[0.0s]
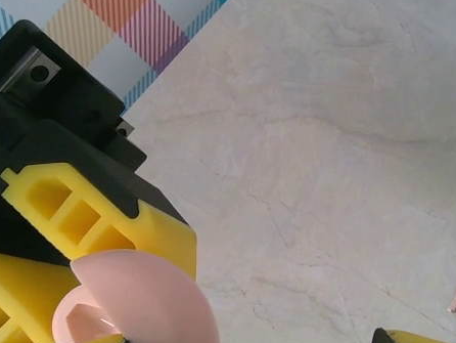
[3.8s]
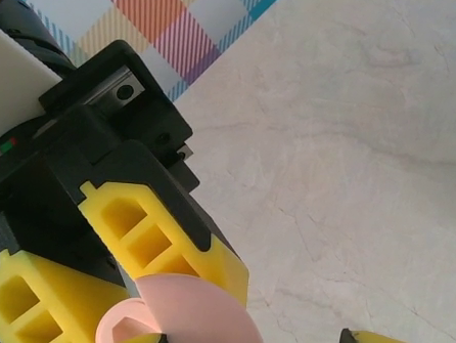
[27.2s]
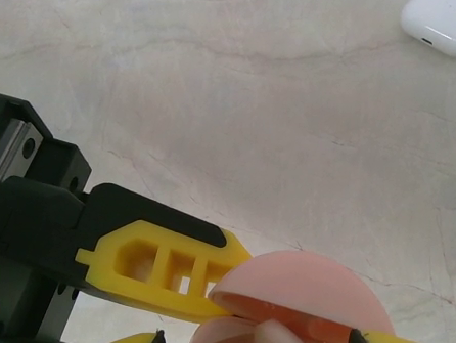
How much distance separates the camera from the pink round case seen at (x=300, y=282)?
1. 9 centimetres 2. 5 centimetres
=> 1.
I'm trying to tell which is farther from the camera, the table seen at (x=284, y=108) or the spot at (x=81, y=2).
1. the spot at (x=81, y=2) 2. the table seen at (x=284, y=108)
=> 1.
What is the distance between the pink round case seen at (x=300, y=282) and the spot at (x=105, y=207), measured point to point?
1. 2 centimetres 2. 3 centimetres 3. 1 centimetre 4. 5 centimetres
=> 4.
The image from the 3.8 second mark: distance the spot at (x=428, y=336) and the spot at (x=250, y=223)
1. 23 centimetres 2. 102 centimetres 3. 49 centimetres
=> 1.
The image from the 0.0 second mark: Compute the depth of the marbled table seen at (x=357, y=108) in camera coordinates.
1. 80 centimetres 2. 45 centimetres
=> 2.
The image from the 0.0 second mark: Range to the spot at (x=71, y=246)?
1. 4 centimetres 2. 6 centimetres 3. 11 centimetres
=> 3.
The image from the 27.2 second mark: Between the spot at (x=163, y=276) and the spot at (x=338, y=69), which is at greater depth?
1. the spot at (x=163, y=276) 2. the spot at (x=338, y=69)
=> 2.
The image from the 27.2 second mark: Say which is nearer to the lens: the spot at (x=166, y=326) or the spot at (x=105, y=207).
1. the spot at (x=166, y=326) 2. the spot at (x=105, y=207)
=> 2.
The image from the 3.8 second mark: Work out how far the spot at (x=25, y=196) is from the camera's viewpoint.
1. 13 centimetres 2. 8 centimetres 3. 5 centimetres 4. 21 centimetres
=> 1.
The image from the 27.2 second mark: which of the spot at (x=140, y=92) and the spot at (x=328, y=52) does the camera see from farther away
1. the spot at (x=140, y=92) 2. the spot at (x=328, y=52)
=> 1.
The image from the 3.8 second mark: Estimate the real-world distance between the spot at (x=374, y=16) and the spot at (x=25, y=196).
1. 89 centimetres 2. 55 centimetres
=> 2.
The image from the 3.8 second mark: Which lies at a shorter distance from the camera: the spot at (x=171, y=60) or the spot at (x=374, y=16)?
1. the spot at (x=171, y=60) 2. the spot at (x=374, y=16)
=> 2.
